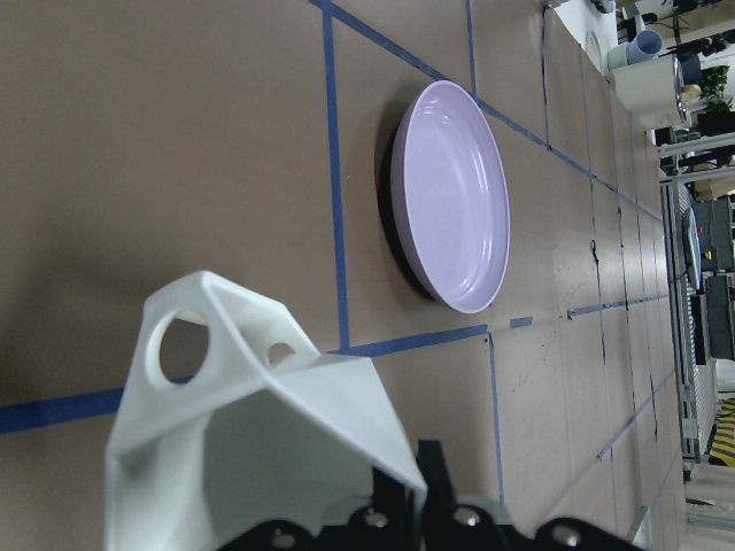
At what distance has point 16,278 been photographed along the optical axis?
19.8cm

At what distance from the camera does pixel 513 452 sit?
0.577 metres

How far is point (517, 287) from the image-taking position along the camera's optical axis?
2.031 ft

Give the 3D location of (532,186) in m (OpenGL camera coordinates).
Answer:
(0.207, 0.114, -0.688)

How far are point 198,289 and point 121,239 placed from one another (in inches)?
2.81

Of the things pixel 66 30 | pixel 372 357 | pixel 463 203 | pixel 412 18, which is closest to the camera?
pixel 66 30

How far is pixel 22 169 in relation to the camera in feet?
0.664

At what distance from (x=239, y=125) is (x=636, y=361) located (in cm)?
115.1

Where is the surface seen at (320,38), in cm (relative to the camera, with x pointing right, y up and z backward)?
(-3.5, 15.9, -35.6)

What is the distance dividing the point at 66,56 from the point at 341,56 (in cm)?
19.6

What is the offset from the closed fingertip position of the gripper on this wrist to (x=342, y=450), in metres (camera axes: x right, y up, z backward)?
(-0.021, 0.002, -0.011)

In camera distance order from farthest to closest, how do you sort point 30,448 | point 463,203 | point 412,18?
point 463,203 → point 412,18 → point 30,448

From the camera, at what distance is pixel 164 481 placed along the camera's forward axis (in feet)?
0.494

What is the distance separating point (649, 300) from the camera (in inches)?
54.55

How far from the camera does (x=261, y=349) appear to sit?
239 mm

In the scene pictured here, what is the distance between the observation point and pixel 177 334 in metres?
0.251

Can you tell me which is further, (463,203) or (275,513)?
(463,203)

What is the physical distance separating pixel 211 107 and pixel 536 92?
57.3 cm

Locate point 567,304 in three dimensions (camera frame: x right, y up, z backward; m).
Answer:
(0.287, -0.044, -0.782)

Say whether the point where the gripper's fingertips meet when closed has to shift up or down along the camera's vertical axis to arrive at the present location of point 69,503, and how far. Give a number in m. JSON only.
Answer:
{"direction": "down", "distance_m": 0.031}

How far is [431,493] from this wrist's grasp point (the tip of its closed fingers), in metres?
0.034

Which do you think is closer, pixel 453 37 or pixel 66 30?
pixel 66 30

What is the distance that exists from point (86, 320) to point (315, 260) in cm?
14.6

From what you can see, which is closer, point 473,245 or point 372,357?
point 372,357

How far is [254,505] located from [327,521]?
6.9cm

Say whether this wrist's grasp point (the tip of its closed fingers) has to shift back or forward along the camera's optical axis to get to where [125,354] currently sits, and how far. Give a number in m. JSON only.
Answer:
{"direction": "forward", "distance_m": 0.069}

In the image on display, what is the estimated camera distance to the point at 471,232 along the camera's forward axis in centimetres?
51.3
